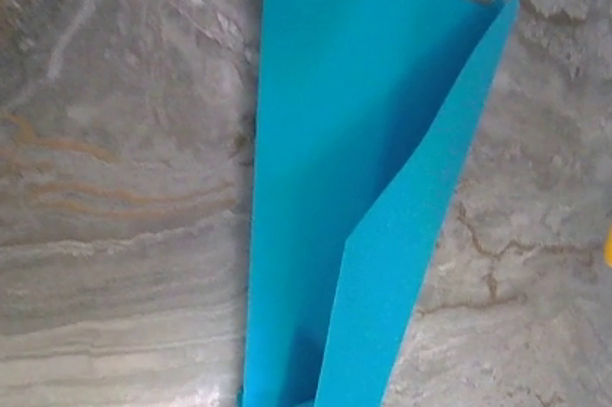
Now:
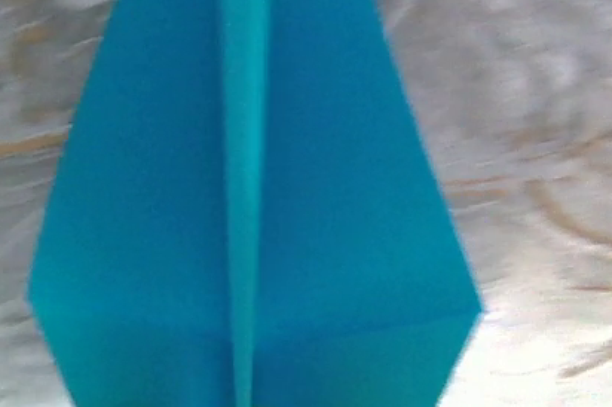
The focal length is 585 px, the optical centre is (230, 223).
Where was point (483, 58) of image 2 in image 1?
[187, 60]
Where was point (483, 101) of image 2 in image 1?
[195, 106]
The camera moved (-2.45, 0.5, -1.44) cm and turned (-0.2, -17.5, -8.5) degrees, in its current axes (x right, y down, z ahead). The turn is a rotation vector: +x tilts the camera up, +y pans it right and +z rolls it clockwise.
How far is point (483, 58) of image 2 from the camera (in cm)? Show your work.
Same point in image 1: (187, 60)
Lens distortion: small
With the camera's turn undone = (187, 60) rotated by (0.2, 17.5, 8.5) degrees = (394, 62)
Parallax in x = 394 - 483 = -89 px
Pixels from centre = 394 - 230 = 164 px
Depth = (focal length · move right - pixels from centre · move ahead) / parallax = (585 · (-2.45) - 164 · (-1.44)) / (-89) = (-1433.25 - (-236.16)) / (-89) = -1197.09 / (-89) = 13.5 cm
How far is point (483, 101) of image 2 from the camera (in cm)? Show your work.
Same point in image 1: (195, 106)
Lens distortion: small
With the camera's turn undone = (195, 106) rotated by (0.2, 17.5, 8.5) degrees = (395, 109)
Parallax in x = 395 - 483 = -88 px
Pixels from centre = 395 - 230 = 165 px
Depth = (focal length · move right - pixels from centre · move ahead) / parallax = (585 · (-2.45) - 165 · (-1.44)) / (-88) = (-1433.25 - (-237.6)) / (-88) = -1195.65 / (-88) = 13.6 cm
